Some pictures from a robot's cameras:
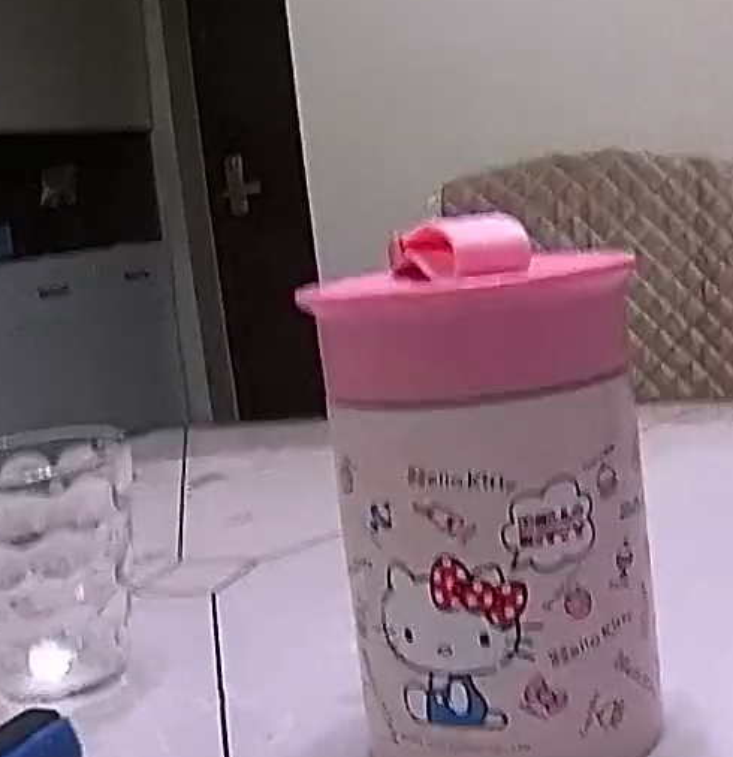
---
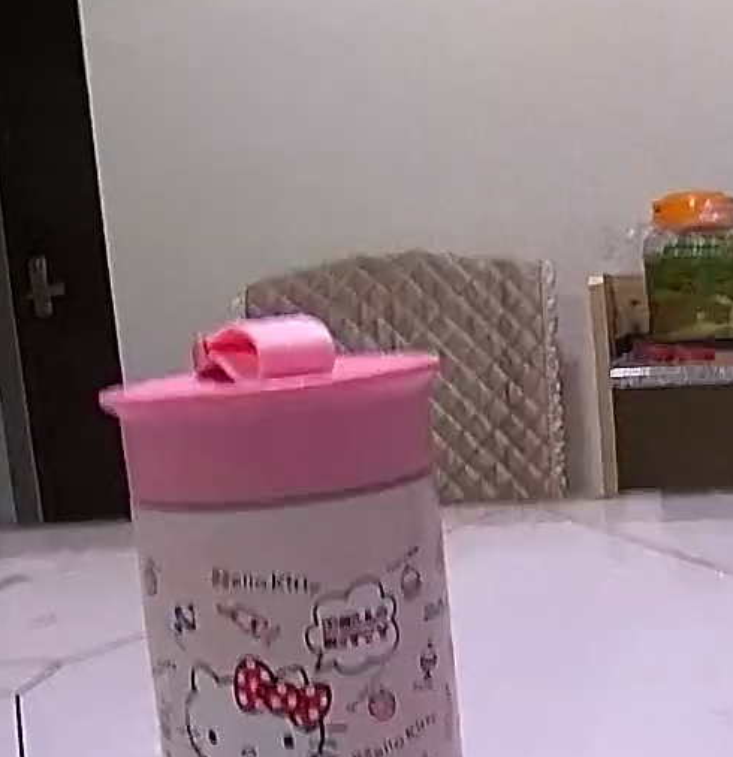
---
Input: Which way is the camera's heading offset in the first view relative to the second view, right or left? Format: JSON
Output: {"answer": "left"}
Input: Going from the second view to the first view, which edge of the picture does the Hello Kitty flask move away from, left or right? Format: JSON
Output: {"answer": "left"}
